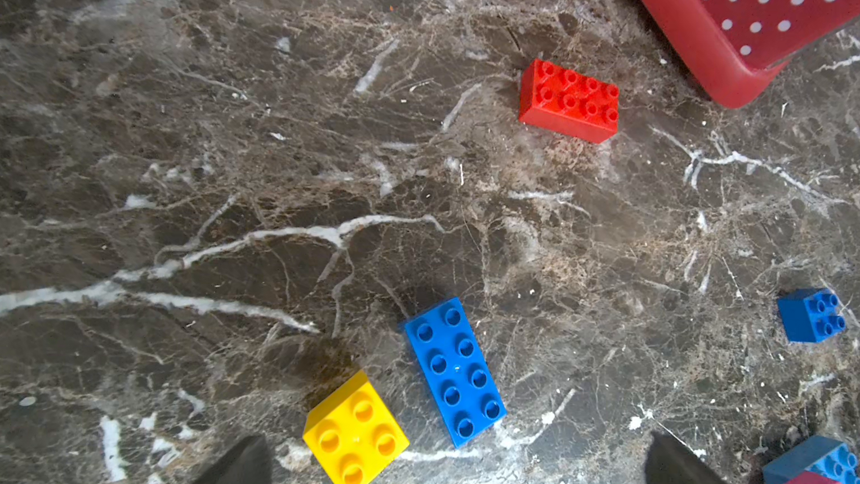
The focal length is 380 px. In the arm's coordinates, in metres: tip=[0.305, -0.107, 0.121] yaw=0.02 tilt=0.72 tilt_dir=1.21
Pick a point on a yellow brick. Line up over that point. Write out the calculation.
Yellow brick: at (355, 436)
Spot straight below the gripper: (391, 388)
Offset right in the image ≈ -0.019 m
Offset up in the image ≈ -0.012 m
Image right, in the arm's axes = (cos(yaw), sin(yaw)) = (cos(0.02), sin(0.02)) = (1.000, 0.020)
Image up, in the arm's axes = (-sin(yaw), cos(yaw)) = (-0.020, 1.000)
Move = offset right × image right + offset up × image up = -0.019 × (1.000, 0.020) + (-0.012) × (-0.020, 1.000) = (-0.019, -0.012) m
Target = tip + move = (0.305, -0.107) + (-0.019, -0.012) = (0.286, -0.119) m
Distance to move = √((-0.019)² + (-0.012)²) = 0.022 m
Already lined up (within 0.02 m)? 0.022 ≥ 0.02, so no
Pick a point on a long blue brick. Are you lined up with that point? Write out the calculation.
Long blue brick: at (454, 370)
Spot straight below the gripper: (391, 388)
Offset right in the image ≈ 0.029 m
Offset up in the image ≈ 0.009 m
Image right, in the arm's axes = (cos(yaw), sin(yaw)) = (cos(0.02), sin(0.02)) = (1.000, 0.020)
Image up, in the arm's axes = (-sin(yaw), cos(yaw)) = (-0.020, 1.000)
Move = offset right × image right + offset up × image up = 0.029 × (1.000, 0.020) + 0.009 × (-0.020, 1.000) = (0.029, 0.010) m
Target = tip + move = (0.305, -0.107) + (0.029, 0.010) = (0.334, -0.097) m
Distance to move = √(0.029² + 0.010²) = 0.031 m
Lined up (within 0.02 m)? 0.031 ≥ 0.02, so no
